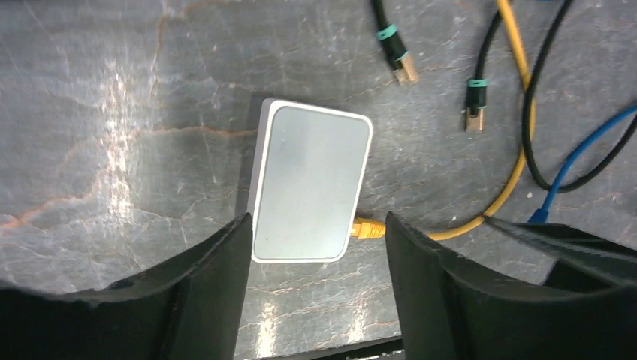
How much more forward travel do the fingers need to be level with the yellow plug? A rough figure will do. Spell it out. Two inches.
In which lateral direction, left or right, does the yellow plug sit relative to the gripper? Right.
